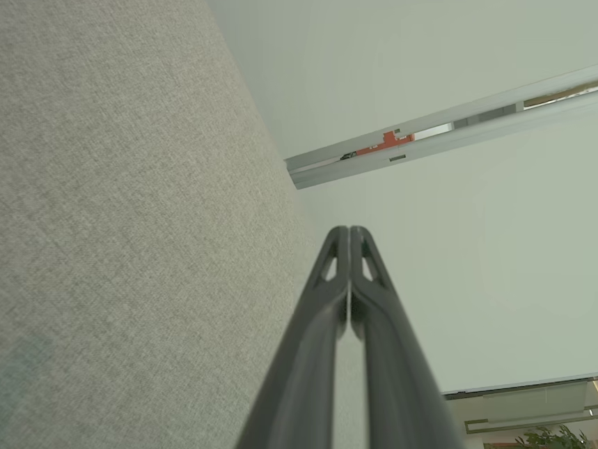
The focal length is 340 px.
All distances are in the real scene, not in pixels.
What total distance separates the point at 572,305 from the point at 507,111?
0.589m

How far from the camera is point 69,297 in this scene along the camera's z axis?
16.0cm

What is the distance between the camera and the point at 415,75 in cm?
62.9

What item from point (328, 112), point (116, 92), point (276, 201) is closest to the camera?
point (116, 92)

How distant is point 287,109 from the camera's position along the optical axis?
717 millimetres

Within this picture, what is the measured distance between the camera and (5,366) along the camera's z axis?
13.6cm

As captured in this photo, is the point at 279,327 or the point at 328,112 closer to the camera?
the point at 279,327

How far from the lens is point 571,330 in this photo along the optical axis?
2.892ft

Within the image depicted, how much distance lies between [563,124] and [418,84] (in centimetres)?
30.1

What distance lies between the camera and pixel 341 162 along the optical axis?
756mm

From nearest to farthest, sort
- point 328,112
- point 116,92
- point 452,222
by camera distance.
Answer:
1. point 116,92
2. point 328,112
3. point 452,222

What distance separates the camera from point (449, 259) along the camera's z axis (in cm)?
82.9

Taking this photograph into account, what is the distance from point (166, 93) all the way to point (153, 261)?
0.404ft

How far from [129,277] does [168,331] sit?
0.039 metres

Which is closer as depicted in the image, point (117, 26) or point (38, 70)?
point (38, 70)

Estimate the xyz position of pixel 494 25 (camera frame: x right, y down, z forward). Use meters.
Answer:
(0.347, -0.355, 0.554)

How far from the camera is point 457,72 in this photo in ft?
1.998

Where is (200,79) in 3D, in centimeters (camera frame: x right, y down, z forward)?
(-8.2, -12.2, 29.4)

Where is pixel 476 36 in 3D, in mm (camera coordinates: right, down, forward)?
(321, -341, 571)

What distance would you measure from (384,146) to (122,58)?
22.86 inches

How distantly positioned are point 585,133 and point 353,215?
1.671 ft

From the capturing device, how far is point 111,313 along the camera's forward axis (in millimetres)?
175

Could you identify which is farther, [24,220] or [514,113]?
[514,113]
